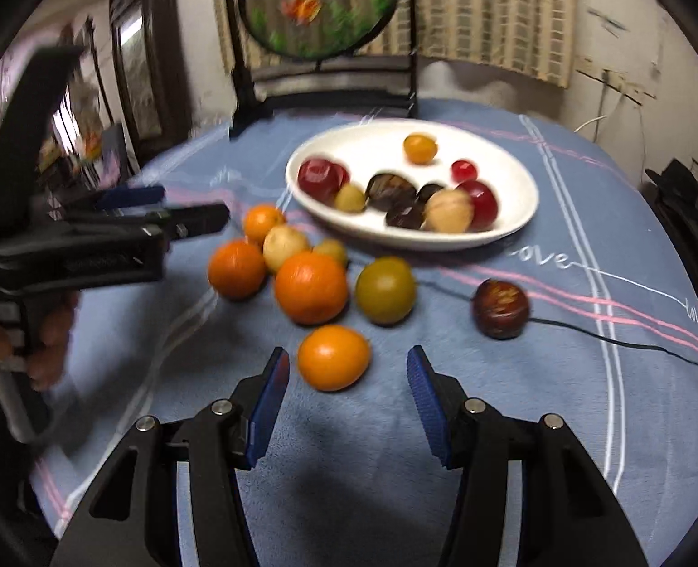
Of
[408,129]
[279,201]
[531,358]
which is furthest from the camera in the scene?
[408,129]

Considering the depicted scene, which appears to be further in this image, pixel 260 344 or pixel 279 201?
pixel 279 201

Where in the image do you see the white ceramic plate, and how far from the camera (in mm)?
(517, 168), 247 mm

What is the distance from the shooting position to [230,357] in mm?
166

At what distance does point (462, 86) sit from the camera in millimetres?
791

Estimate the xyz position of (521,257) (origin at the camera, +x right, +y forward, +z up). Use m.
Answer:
(0.142, 0.198, 0.021)

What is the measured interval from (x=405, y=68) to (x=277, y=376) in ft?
1.58

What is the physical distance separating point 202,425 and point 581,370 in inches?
8.04

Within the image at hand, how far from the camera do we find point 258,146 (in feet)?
1.28

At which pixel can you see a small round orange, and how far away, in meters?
(333, 357), 0.137 meters

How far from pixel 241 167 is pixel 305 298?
283 mm

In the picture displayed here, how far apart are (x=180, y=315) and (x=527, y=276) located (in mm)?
271

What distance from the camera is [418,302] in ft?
0.59

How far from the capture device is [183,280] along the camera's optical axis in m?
0.21

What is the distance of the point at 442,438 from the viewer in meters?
0.07

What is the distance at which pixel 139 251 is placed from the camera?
0.257 ft

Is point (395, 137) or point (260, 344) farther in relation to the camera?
point (395, 137)

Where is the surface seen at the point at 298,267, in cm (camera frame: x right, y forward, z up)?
(-2.9, 15.9, 0.9)

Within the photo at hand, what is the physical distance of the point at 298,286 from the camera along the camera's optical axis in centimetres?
15.5
